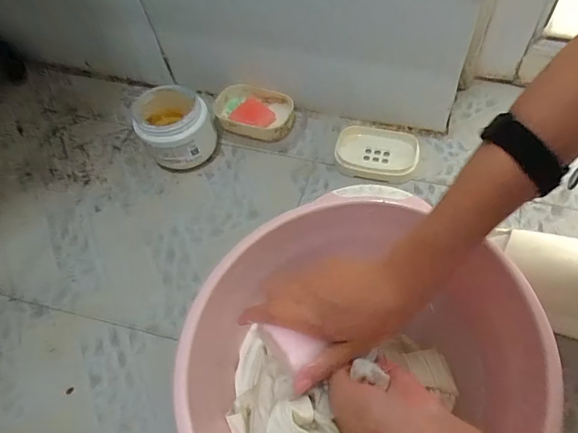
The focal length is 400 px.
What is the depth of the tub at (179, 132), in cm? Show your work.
Edge pixels: (132, 127), (216, 128)
Actual size: about 12.0 cm
Size in pixels = sqrt((216 - 132)^2 + (128 - 127)^2) = 84 px
Depth = focal length * actual size / size in pixels = 400 * 12.0 / 84 = 57.1 cm
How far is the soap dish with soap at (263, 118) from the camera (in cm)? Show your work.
Edge pixels: (213, 103), (294, 121)
Actual size: about 13.0 cm
Size in pixels = sqrt((294 - 213)^2 + (121 - 103)^2) = 83 px
Depth = focal length * actual size / size in pixels = 400 * 13.0 / 83 = 62.7 cm
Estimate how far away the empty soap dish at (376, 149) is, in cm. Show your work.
Edge pixels: (334, 147), (419, 160)
Actual size: about 12.7 cm
Size in pixels = sqrt((419 - 334)^2 + (160 - 147)^2) = 86 px
Depth = focal length * actual size / size in pixels = 400 * 12.7 / 86 = 59.1 cm
